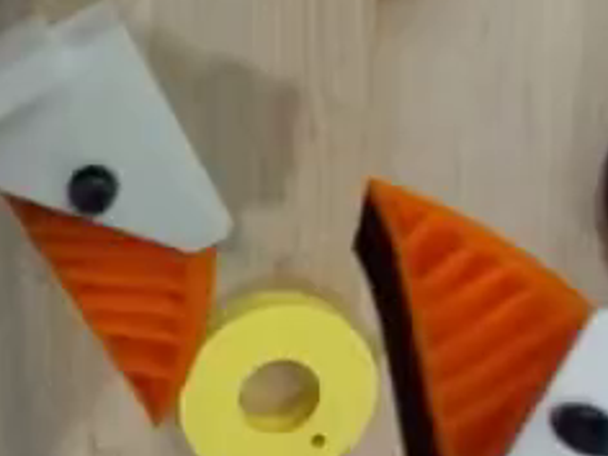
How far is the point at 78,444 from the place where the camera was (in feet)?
1.375

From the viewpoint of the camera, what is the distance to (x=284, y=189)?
40.7 centimetres

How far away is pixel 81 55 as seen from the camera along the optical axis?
0.592 ft

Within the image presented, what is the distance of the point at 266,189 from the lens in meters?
0.404

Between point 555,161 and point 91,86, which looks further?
point 555,161

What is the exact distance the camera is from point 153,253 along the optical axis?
21.2 cm

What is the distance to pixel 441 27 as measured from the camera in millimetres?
403

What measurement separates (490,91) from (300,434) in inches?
6.69

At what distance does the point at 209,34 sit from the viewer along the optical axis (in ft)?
1.225

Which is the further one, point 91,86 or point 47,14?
point 47,14

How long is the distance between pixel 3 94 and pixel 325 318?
0.264 metres

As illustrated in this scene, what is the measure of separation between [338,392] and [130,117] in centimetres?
26.3

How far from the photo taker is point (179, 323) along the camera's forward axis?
221 mm

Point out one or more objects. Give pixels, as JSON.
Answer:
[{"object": "yellow ring", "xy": [274, 387]}]

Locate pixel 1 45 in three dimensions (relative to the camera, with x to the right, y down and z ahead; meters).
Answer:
(-0.063, -0.038, 0.188)

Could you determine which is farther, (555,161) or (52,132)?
(555,161)

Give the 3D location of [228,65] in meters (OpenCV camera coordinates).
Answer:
(-0.031, -0.066, 0.380)

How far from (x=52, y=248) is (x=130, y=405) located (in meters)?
0.228
